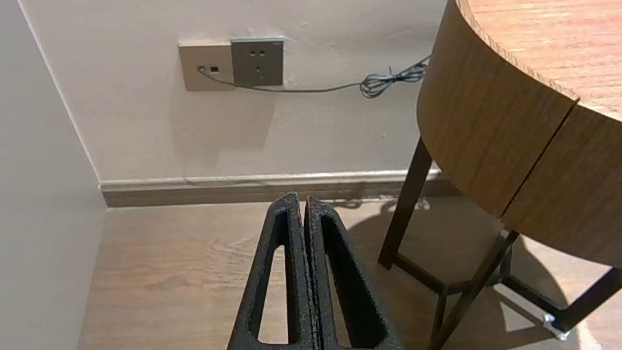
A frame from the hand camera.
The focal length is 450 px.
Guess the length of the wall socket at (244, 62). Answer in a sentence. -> The real-world length of the wall socket at (244, 62) comes to approximately 0.174 m.
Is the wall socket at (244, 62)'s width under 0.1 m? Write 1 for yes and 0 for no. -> 1
